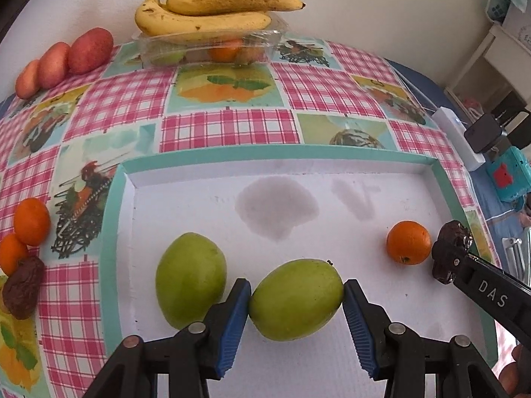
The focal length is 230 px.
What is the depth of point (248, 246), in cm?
15.0
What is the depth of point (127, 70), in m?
0.19
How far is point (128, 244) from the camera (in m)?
0.12
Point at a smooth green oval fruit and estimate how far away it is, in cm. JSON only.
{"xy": [296, 299], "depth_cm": 9.8}
